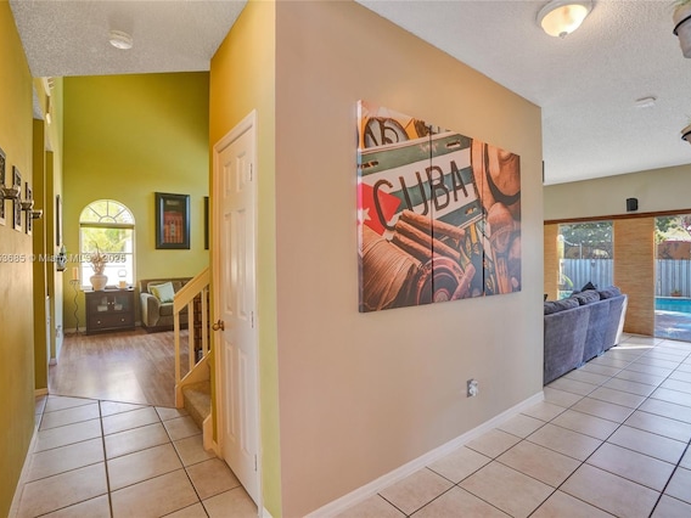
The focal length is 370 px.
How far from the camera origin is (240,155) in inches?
82.7

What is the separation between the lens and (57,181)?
5.20 metres

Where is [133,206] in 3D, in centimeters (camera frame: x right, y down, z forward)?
(-402, -100, 712)

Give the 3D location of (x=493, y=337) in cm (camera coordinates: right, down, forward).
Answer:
(114, 60, 278)

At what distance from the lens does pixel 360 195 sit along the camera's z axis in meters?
1.97

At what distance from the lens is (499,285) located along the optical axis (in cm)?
277

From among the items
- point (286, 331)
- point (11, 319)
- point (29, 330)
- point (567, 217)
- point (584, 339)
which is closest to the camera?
point (286, 331)

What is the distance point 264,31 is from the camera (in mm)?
1783

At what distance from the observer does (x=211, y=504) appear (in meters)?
2.03

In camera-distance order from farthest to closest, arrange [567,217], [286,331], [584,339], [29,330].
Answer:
[567,217] → [584,339] → [29,330] → [286,331]

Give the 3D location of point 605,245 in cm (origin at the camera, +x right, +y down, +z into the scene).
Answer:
(458, -25, 628)

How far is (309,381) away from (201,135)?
24.6 feet

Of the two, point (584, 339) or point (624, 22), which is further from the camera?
point (584, 339)

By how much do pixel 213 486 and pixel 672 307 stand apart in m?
7.22

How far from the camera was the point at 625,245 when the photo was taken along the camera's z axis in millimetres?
5955

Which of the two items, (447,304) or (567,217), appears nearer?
(447,304)

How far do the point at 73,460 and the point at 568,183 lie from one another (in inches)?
305

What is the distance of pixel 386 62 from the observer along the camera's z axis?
213 centimetres

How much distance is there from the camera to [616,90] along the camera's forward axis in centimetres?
299

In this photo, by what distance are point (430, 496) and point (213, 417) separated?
151 cm

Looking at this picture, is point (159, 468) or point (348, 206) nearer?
point (348, 206)

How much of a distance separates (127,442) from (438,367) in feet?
7.51

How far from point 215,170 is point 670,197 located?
6568 mm
